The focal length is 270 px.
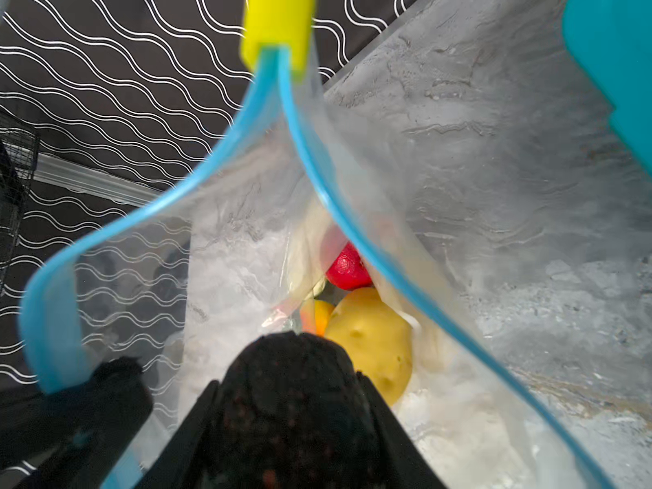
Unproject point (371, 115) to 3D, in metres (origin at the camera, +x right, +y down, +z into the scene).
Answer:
(0.048, -0.136, 0.314)

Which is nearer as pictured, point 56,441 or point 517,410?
point 56,441

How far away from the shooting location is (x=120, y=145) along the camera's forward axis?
18.00 inches

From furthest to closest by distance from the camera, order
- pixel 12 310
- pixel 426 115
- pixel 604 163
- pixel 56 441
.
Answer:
1. pixel 12 310
2. pixel 426 115
3. pixel 604 163
4. pixel 56 441

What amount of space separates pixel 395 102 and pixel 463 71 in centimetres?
6.2

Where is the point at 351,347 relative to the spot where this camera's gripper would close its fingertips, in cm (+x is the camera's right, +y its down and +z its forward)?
(3.1, 2.0, 10.5)

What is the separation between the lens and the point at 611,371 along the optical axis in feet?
0.581

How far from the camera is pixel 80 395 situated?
7.1cm

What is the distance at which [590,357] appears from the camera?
182 millimetres

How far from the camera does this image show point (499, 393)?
0.671 ft

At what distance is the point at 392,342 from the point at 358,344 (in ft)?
0.076

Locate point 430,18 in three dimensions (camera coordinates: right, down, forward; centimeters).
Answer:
(10.3, -21.4, 28.7)

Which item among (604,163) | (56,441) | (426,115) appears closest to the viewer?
(56,441)

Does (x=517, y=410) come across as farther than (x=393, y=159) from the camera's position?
No

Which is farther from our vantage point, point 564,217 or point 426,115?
point 426,115

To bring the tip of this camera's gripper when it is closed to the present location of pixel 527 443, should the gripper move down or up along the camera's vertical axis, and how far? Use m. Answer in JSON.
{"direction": "down", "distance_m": 0.067}

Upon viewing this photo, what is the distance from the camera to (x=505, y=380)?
0.196 meters

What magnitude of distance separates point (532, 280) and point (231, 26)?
1.292 feet

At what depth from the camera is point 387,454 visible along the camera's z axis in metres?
0.069

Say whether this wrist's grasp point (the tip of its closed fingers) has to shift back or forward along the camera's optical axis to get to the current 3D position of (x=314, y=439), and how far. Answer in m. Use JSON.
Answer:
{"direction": "back", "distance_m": 0.032}

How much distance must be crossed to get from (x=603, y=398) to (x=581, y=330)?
3.4 centimetres

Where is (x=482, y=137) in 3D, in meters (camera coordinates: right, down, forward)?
(0.124, -0.081, 0.238)

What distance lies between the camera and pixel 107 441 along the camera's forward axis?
7.5cm

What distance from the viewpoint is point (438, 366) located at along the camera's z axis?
22.9 cm

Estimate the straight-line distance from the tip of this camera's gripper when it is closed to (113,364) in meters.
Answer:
0.057

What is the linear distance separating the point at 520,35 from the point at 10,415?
0.349 meters
